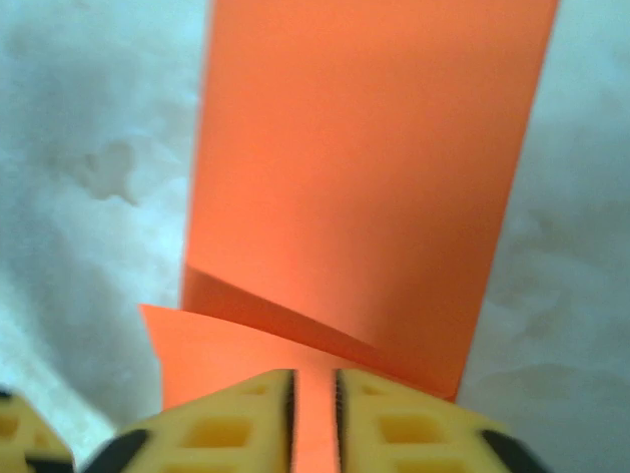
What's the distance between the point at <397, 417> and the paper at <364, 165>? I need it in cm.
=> 6.2 cm
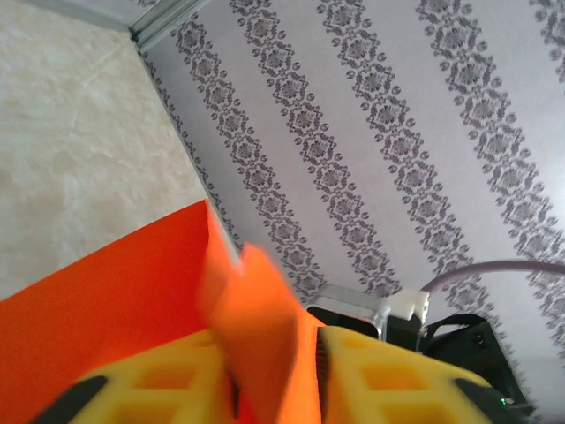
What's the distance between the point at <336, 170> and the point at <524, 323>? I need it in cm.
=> 42.3 cm
